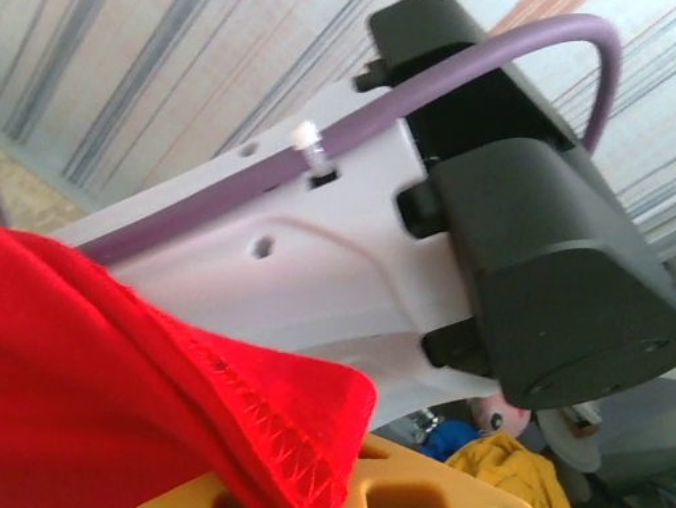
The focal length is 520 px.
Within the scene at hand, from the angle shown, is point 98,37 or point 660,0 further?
point 98,37

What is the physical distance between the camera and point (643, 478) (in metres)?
2.950

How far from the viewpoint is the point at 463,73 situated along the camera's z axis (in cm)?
12.4

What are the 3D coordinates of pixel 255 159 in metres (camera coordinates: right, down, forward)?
(-0.021, -0.024, 0.131)

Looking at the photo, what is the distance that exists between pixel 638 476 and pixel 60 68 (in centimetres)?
347.2

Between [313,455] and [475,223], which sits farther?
[475,223]

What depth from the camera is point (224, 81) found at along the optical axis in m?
0.507

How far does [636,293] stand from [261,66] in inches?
17.49

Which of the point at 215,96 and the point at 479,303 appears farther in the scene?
the point at 215,96

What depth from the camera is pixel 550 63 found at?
1.514 ft

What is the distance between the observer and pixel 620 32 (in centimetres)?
44.1

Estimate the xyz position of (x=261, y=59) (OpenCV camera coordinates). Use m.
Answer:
(-0.073, -0.185, 0.490)

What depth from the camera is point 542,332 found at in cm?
12.5

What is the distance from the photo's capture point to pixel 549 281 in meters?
0.107

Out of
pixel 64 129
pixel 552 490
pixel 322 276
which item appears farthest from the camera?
pixel 552 490

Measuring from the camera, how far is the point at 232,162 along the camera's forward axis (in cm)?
13.4

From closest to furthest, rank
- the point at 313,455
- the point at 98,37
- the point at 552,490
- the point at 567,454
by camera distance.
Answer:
1. the point at 313,455
2. the point at 98,37
3. the point at 552,490
4. the point at 567,454

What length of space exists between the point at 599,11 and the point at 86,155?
1.728 ft

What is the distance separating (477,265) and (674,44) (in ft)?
1.511

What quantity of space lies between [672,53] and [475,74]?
425mm

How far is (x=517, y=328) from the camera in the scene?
12.2cm

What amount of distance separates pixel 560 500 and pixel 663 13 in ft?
1.818

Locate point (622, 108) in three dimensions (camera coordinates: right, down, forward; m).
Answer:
(0.257, -0.132, 0.476)
